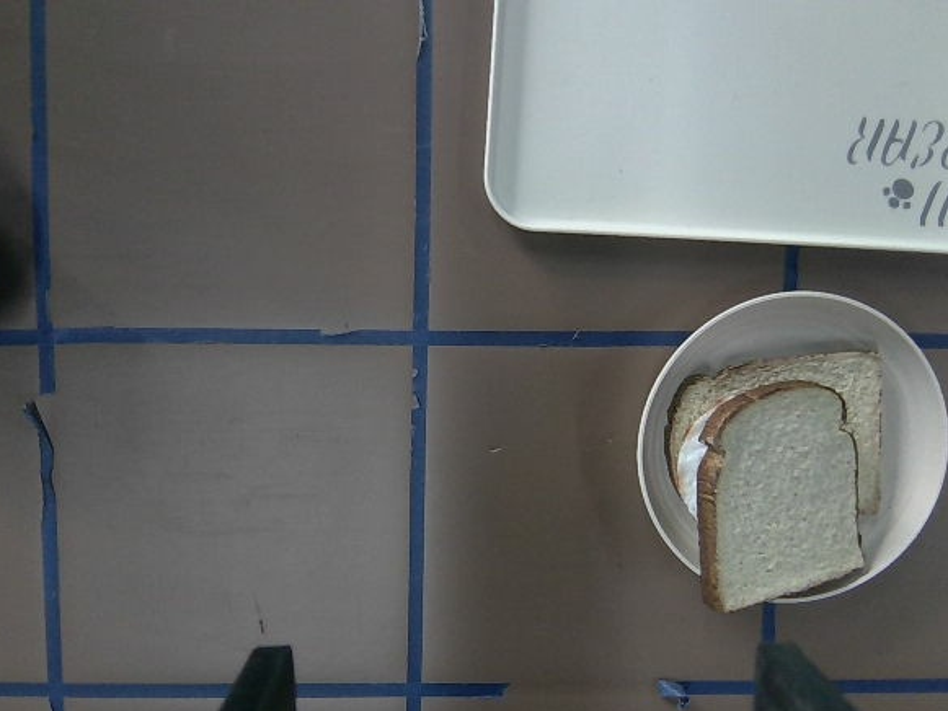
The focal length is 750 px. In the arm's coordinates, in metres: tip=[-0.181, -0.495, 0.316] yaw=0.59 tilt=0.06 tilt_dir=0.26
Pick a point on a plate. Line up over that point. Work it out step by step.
Plate: pixel (801, 322)
Spot straight below the gripper: (450, 421)
Offset right in the picture ≈ 0.219 m
Offset up in the picture ≈ 0.061 m
Picture right, in the arm's axes = (cos(yaw), sin(yaw)) = (cos(0.59), sin(0.59)) = (0.831, 0.556)
Picture up, in the arm's axes = (-sin(yaw), cos(yaw)) = (-0.556, 0.831)
Move = offset right * picture right + offset up * picture up = 0.219 * (0.831, 0.556) + 0.061 * (-0.556, 0.831) = (0.148, 0.172) m
Target = tip + move = (-0.181, -0.495) + (0.148, 0.172) = (-0.033, -0.323) m
Distance to move = sqrt(0.148^2 + 0.172^2) = 0.227 m
Lined up already (within 0.02 m)? 0.227 >= 0.02, so no
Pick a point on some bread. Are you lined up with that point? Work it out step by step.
Bread: pixel (779, 465)
Spot straight below the gripper: (450, 421)
Offset right in the picture ≈ 0.198 m
Offset up in the picture ≈ -0.024 m
Picture right, in the arm's axes = (cos(yaw), sin(yaw)) = (cos(0.59), sin(0.59)) = (0.831, 0.556)
Picture up, in the arm's axes = (-sin(yaw), cos(yaw)) = (-0.556, 0.831)
Move = offset right * picture right + offset up * picture up = 0.198 * (0.831, 0.556) + (-0.024) * (-0.556, 0.831) = (0.178, 0.090) m
Target = tip + move = (-0.181, -0.495) + (0.178, 0.090) = (-0.003, -0.405) m
Distance to move = sqrt(0.178^2 + 0.090^2) = 0.199 m
Lined up (within 0.02 m)? 0.199 >= 0.02, so no
